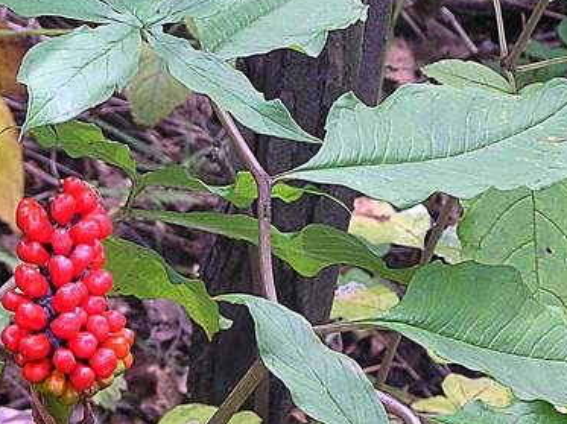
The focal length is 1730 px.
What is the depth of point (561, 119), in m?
0.472
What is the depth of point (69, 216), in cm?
46.9
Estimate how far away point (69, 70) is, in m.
0.438
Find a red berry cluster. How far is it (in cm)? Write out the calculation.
Position in the image: (66, 297)
Opposite edges: (64, 180), (70, 401)
Apparent size = √((70 − 64)² + (401 − 180)²) = 221 px
Actual size ≈ 5.9 cm
Distance = focal length × actual size ÷ apparent size = 1730 × 5.9 ÷ 221 = 46.2 cm
